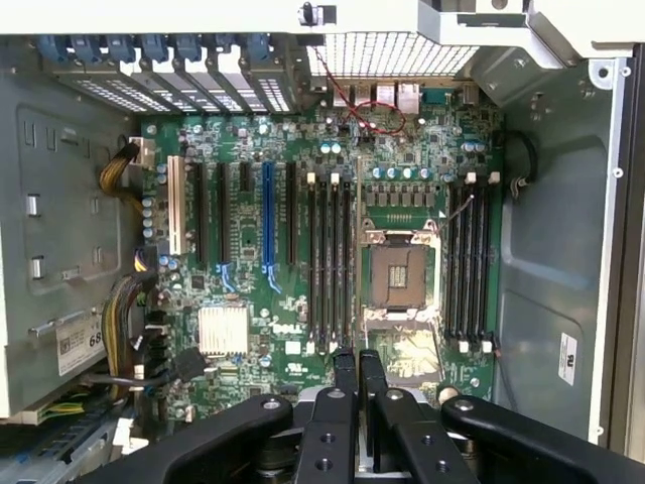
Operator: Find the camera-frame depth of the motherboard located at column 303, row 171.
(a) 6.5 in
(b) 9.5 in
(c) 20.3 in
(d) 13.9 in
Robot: (d)
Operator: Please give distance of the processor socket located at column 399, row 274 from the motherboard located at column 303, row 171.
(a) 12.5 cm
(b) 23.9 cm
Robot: (a)
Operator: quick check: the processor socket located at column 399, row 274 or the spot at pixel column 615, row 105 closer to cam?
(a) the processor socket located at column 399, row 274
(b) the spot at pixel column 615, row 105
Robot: (b)
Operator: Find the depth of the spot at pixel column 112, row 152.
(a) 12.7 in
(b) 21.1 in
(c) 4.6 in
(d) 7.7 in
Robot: (a)
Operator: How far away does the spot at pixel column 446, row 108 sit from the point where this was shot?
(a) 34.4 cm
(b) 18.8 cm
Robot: (a)
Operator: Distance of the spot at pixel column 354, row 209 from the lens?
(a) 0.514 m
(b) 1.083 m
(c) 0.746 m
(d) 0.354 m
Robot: (d)
